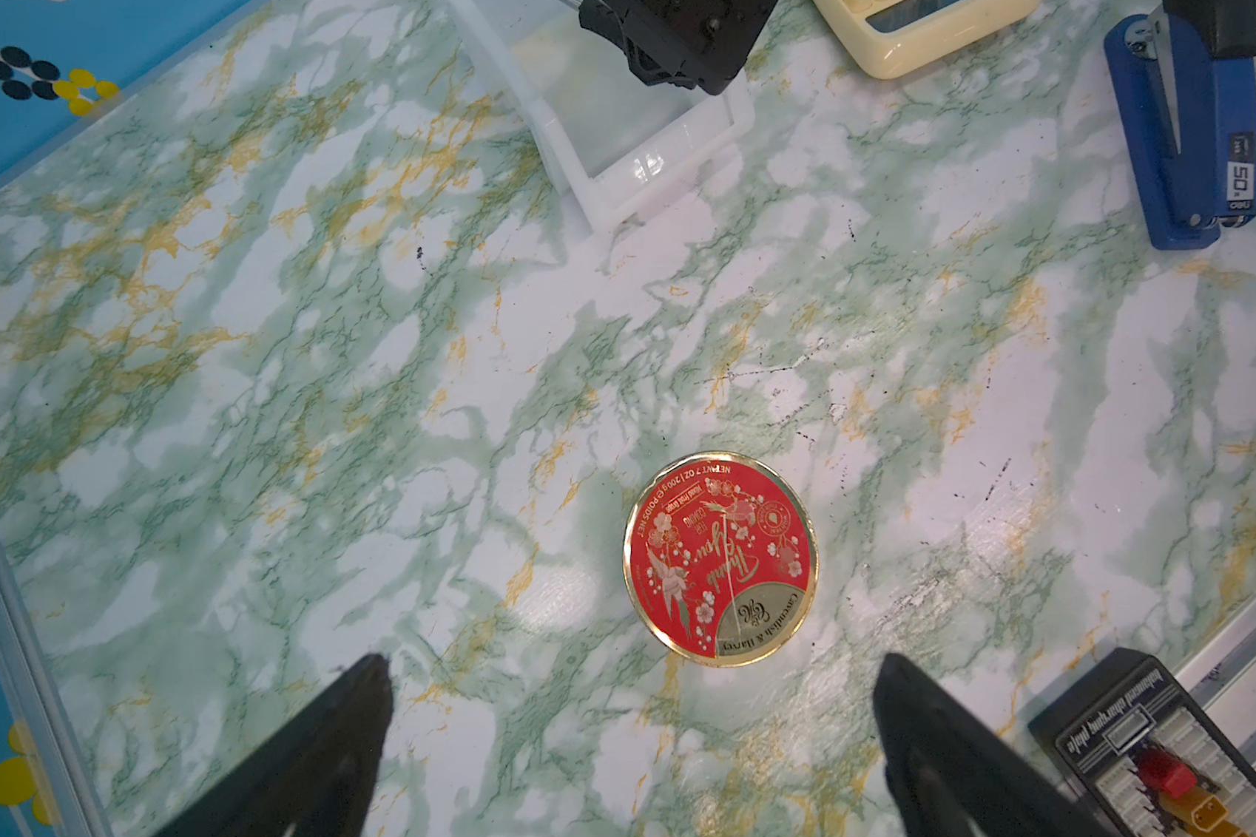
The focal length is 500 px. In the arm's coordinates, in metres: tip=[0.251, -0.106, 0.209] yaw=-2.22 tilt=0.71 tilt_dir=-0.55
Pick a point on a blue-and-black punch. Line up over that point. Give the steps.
Blue-and-black punch: at (1182, 55)
Spot straight below the gripper: (646, 586)
Error right in the image ≈ 0.314 m
Error up in the image ≈ 0.272 m
Image right, in the arm's axes = (cos(yaw), sin(yaw)) = (cos(-2.22), sin(-2.22)) = (-0.605, -0.797)
Image up, in the arm's axes = (-sin(yaw), cos(yaw)) = (0.797, -0.605)
Move = error right · image right + error up · image up = 0.314 · (-0.605, -0.797) + 0.272 · (0.797, -0.605) = (0.027, -0.415) m
Goal = tip + move = (0.251, -0.106) + (0.027, -0.415) = (0.278, -0.521) m
Length of the move = √(0.027² + (-0.415)²) = 0.416 m
Lined up before the move (within 0.02 m)? 0.416 ≥ 0.02, so no
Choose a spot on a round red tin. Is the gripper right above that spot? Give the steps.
Round red tin: at (718, 545)
Spot straight below the gripper: (646, 586)
Error right in the image ≈ 0.037 m
Error up in the image ≈ 0.019 m
Image right, in the arm's axes = (cos(yaw), sin(yaw)) = (cos(-2.22), sin(-2.22)) = (-0.605, -0.797)
Image up, in the arm's axes = (-sin(yaw), cos(yaw)) = (0.797, -0.605)
Move = error right · image right + error up · image up = 0.037 · (-0.605, -0.797) + 0.019 · (0.797, -0.605) = (-0.007, -0.041) m
Goal = tip + move = (0.251, -0.106) + (-0.007, -0.041) = (0.244, -0.147) m
Length of the move = √((-0.007)² + (-0.041)²) = 0.042 m
Lined up (within 0.02 m)? 0.042 ≥ 0.02, so no
